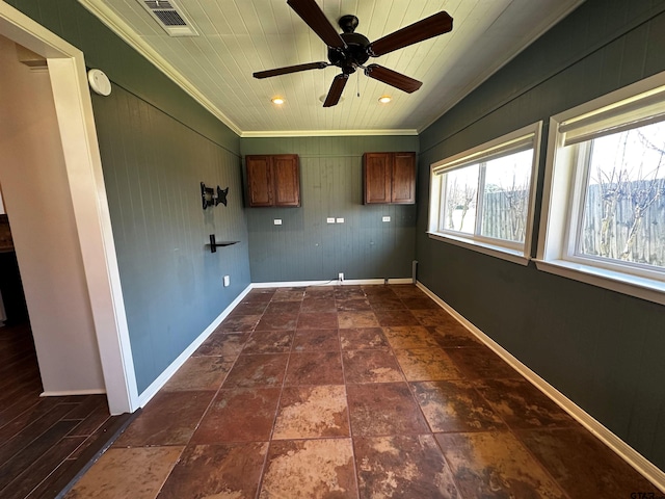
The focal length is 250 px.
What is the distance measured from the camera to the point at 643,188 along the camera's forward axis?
136 centimetres

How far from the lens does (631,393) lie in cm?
133

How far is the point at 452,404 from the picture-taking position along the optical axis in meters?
1.77

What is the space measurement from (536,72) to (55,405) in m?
4.15

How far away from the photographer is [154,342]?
1.97m

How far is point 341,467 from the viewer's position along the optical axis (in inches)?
53.3

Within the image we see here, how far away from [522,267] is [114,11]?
3.33 meters

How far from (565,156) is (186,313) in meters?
3.29

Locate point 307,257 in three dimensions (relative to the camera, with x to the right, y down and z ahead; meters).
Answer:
(-0.45, 0.14, 4.44)

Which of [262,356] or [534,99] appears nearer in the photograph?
[534,99]

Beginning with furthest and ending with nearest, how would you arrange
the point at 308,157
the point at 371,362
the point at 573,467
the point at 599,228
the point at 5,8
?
1. the point at 308,157
2. the point at 371,362
3. the point at 599,228
4. the point at 573,467
5. the point at 5,8

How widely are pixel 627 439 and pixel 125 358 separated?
117 inches

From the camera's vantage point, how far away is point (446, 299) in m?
3.36

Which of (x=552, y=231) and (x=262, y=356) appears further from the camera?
(x=262, y=356)

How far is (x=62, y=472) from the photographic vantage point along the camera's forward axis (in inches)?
52.7

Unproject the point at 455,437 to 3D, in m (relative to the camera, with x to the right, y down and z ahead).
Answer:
(0.74, 1.12, 1.52)

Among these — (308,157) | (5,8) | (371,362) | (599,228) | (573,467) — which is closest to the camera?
(5,8)

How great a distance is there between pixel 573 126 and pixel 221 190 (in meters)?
3.30

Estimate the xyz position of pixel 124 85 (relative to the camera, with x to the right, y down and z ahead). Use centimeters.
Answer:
(-142, -112, 173)

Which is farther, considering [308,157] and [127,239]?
[308,157]

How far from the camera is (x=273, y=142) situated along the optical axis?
13.5 feet

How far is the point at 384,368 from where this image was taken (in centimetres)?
218

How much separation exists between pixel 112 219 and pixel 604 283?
2952 mm
